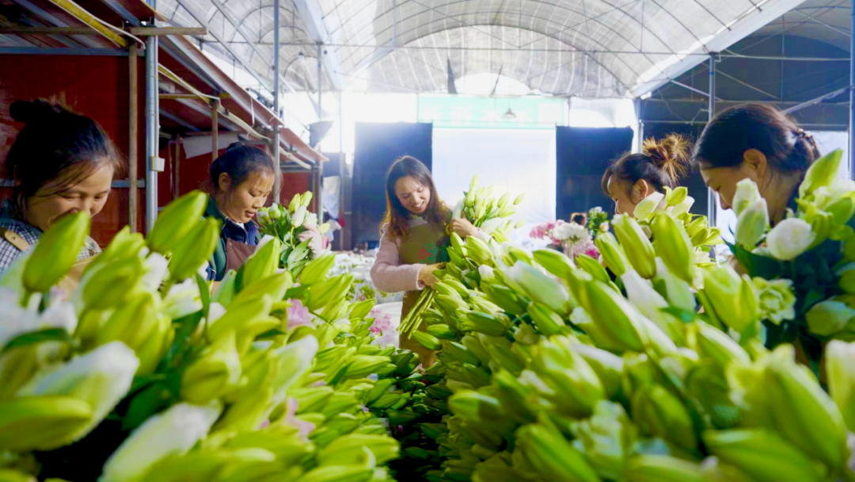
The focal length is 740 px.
Could you tell me whether the woman wearing apron at <414, 239> would fit into a gap 20 centimeters wide? Return JSON.
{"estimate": false}
Report the depth value at the metal pole at <150, 128>. Measure in centimeters. Return JSON.
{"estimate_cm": 310}
What's the z-distance of the woman wearing apron at <414, 239> from the camera in centimeters? Return JSON.
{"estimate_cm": 299}
What's the actual width across the metal pole at <150, 128> in centimeters? Return JSON.
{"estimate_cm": 6}
Depth reading at the floral apron at <420, 254> in centimeters? Return JSON.
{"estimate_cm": 296}
How far away from the viewer does the wooden beam at <132, 140> sit in centimeters? Return JSON.
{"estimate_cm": 307}
